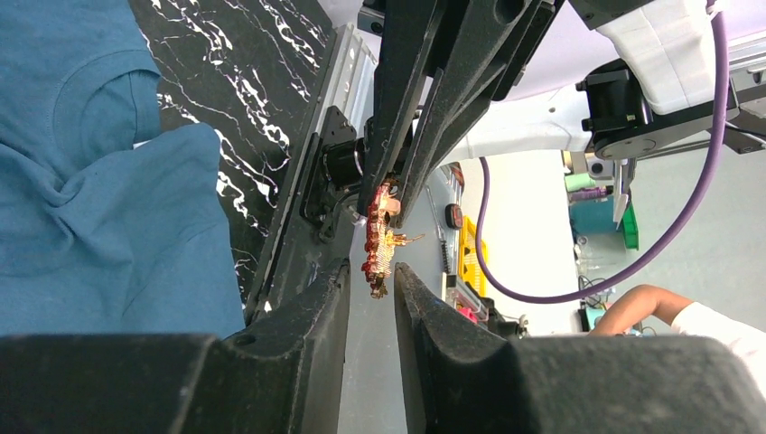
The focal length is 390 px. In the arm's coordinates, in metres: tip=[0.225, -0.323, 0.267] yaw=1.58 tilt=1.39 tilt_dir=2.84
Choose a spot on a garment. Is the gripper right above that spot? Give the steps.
Garment: at (118, 262)
Spot straight below the gripper: (71, 304)
Offset right in the image ≈ 0.014 m
Offset up in the image ≈ 0.029 m
Image right, in the arm's axes = (cos(yaw), sin(yaw)) = (cos(1.58), sin(1.58)) = (-0.009, 1.000)
Image up, in the arm's axes = (-sin(yaw), cos(yaw)) = (-1.000, -0.009)
Move = offset right × image right + offset up × image up = 0.014 × (-0.009, 1.000) + 0.029 × (-1.000, -0.009) = (-0.029, 0.014) m
New position = tip + move = (0.225, -0.323) + (-0.029, 0.014) = (0.196, -0.309) m
Length of the move = √((-0.029)² + 0.014²) = 0.032 m
Lined up (within 0.02 m)? 0.032 ≥ 0.02, so no
